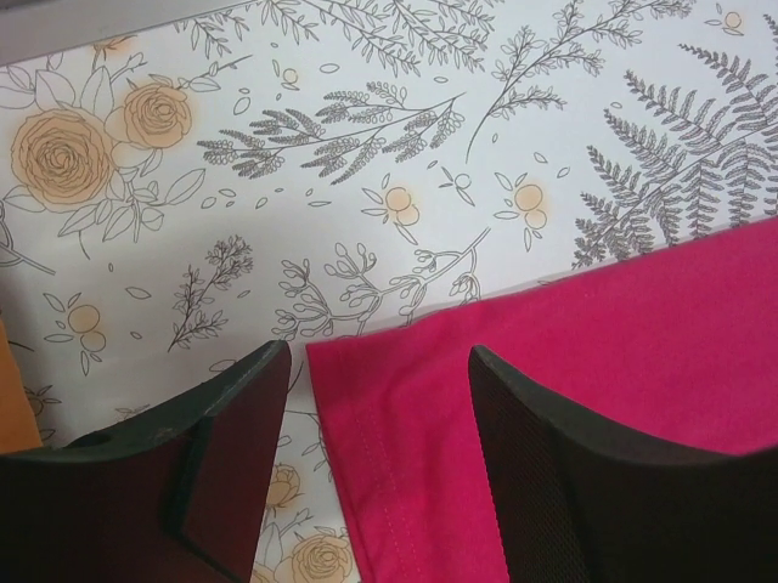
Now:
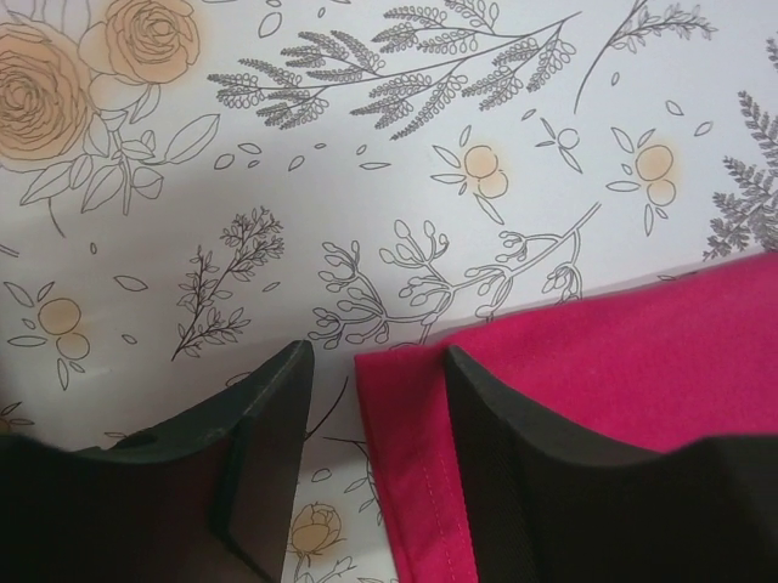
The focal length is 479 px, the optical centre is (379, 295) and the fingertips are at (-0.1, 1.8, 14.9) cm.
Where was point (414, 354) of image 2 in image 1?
[352, 344]
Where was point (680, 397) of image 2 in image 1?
[561, 376]
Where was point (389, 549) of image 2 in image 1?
[338, 501]
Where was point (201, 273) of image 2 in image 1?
[191, 285]
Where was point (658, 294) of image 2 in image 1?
[537, 295]
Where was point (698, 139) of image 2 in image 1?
[560, 179]
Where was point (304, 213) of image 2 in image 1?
[268, 239]
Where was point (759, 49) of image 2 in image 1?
[599, 116]
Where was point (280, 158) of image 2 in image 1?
[249, 199]
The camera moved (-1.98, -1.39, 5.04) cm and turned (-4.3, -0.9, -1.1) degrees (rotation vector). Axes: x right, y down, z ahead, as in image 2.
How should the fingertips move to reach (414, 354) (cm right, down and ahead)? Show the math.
Match in image 1: (352, 344)
Lens distortion: small
Without the rotation = (352, 344) rotated by (4.3, 0.9, 1.1) degrees = (359, 307)
Shift in x = 359 - 414 = -55 px
Pixels from centre = 359 - 379 = -20 px
Depth = (focal length × move right - pixels from centre × move ahead) / shift = (479 × (-1.98) - (-20) × 5.04) / (-55) = (-948.42 - (-100.8)) / (-55) = -847.62 / (-55) = 15.4 cm
Right of the camera = (x - centre x) × depth / focal length = (414 - 379) × 15.4 / 479 = 1.1 cm
Down from the camera = (y - centre y) × depth / focal length = (354 - 295) × 15.4 / 479 = 1.9 cm
From the fingertips = (right, down, depth) - fingertips = (1.1, 1.9, 15.4) - (-0.1, 1.8, 14.9) = (1.2, 0.1, 0.5) cm
If I closed now, would that point be between the fingertips? yes
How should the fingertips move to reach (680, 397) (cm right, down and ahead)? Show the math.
Match in image 1: (561, 376)
Lens distortion: small
Without the rotation = (561, 376) rotated by (4.3, 0.9, 1.1) degrees = (567, 343)
Shift in x = 567 - 680 = -113 px
Pixels from centre = 567 - 379 = 188 px
Depth = (focal length × move right - pixels from centre × move ahead) / shift = (479 × (-1.98) - 188 × 5.04) / (-113) = (-948.42 - 947.52) / (-113) = -1895.94 / (-113) = 16.8 cm
Right of the camera = (x - centre x) × depth / focal length = (680 - 379) × 16.8 / 479 = 10.6 cm
Down from the camera = (y - centre y) × depth / focal length = (397 - 295) × 16.8 / 479 = 3.6 cm
From the fingertips = (right, down, depth) - fingertips = (10.6, 3.6, 16.8) - (-0.1, 1.8, 14.9) = (10.7, 1.8, 1.9) cm
If I closed now, would that point be between the fingertips? no
